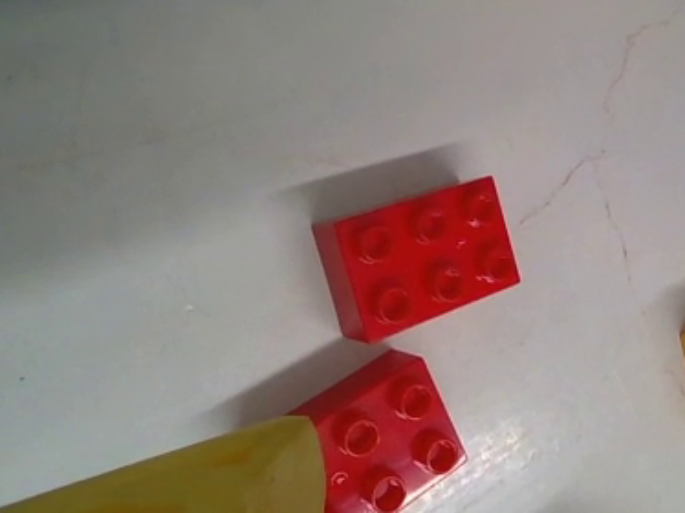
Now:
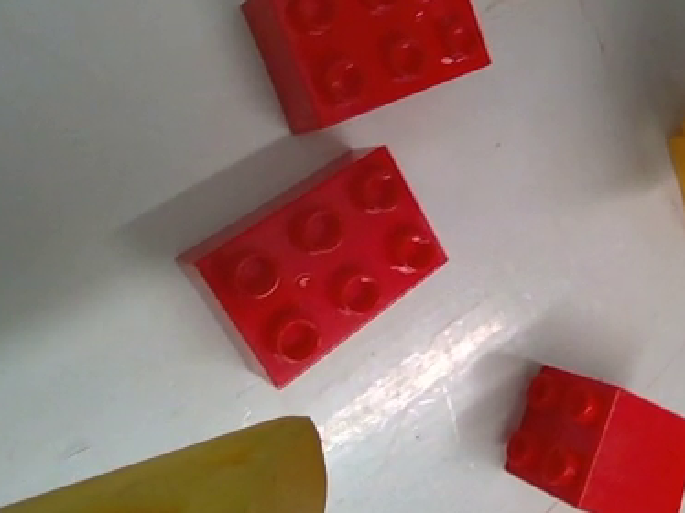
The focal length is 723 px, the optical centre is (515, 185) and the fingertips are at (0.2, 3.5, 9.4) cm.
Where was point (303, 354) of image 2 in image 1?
out of view
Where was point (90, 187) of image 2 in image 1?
[175, 381]
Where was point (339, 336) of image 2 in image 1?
out of view
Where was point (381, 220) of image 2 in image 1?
[413, 425]
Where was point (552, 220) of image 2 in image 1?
[567, 412]
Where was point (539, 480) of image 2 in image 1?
out of view
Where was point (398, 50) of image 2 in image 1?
[440, 275]
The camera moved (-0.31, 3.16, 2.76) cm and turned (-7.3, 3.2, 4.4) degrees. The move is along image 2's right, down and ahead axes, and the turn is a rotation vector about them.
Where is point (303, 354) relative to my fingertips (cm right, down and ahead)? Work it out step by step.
Same point in image 1: out of view, so can't triangulate
Depth ≈ 14.6 cm
Right of the camera = (x - centre x) × depth / focal length = (303 - 515) × 14.6 / 723 = -4.3 cm
Down from the camera = (y - centre y) × depth / focal length = (354 - 185) × 14.6 / 723 = 3.4 cm
Offset = (right, down, depth) - fingertips = (-4.3, 3.4, 14.6) - (0.2, 3.5, 9.4) = (-4.5, -0.1, 5.2) cm
Is that point where the fingertips would close? no
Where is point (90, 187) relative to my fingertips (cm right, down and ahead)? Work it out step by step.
Same point in image 1: (175, 381)
Lens distortion: small
Corrected for the turn = (175, 381) rotated by (7.3, -3.2, -4.4) degrees = (148, 316)
Parallax in y = 316 - 187 = 129 px
Pixels from centre = 316 - 185 = 131 px
Depth = (focal length × move down - pixels from centre × move ahead) / parallax = (723 × 3.16 - 131 × 2.76) / 129 = (2284.68 - 361.56) / 129 = 1923.12 / 129 = 14.9 cm
Right of the camera = (x - centre x) × depth / focal length = (90 - 515) × 14.9 / 723 = -8.8 cm
Down from the camera = (y - centre y) × depth / focal length = (187 - 185) × 14.9 / 723 = 0.0 cm
Offset = (right, down, depth) - fingertips = (-8.8, 0.0, 14.9) - (0.2, 3.5, 9.4) = (-9.0, -3.5, 5.5) cm
Is that point where the fingertips would close? no
